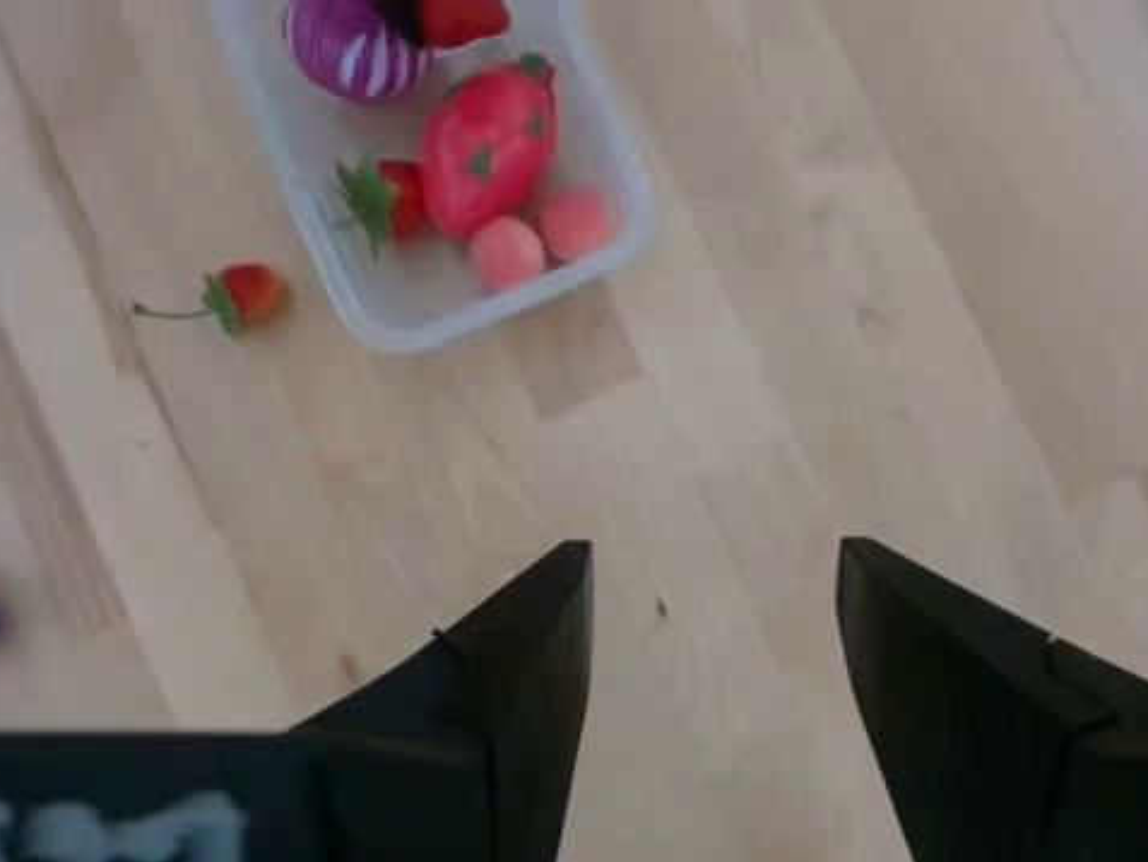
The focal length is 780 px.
Cutting a strip off one side of this photo to lose the bigger red strawberry at (x=487, y=136) but keep the small strawberry at (x=246, y=287), which side should I cut, left or right? Answer in JSON.
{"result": "right"}
If the photo is cropped starting at the lower edge, would the small strawberry at (x=246, y=287) be removed before the bigger red strawberry at (x=487, y=136)? Answer in JSON.
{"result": "yes"}
If you swept your eyes up from the bottom edge of the picture, which of the magenta ball or the small strawberry at (x=246, y=287) would you come to first? Answer in JSON.
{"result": "the small strawberry"}
Hooking the small strawberry at (x=246, y=287) and towing it rightward across the picture would take it which way, toward the centre or away from the centre? Answer in JSON.
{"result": "toward the centre"}
